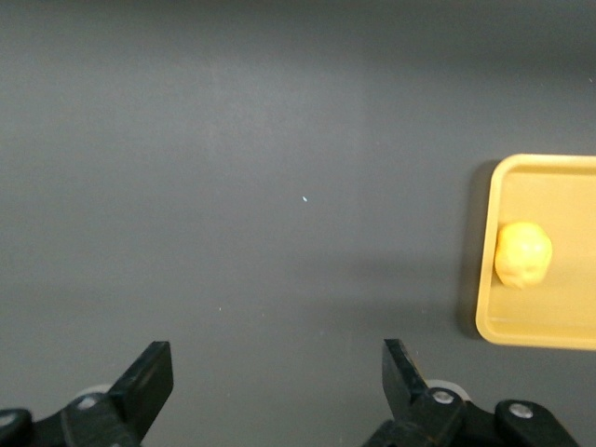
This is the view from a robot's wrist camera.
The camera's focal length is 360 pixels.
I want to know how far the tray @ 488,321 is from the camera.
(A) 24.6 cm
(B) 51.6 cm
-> (B)
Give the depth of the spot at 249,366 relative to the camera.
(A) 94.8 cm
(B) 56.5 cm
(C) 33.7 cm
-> (B)
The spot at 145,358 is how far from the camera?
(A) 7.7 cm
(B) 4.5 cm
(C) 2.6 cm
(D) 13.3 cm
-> (D)
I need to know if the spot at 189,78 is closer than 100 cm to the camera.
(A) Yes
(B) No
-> (A)
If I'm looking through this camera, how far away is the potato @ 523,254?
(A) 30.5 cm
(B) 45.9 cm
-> (B)
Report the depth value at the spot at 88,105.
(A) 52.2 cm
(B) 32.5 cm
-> (A)
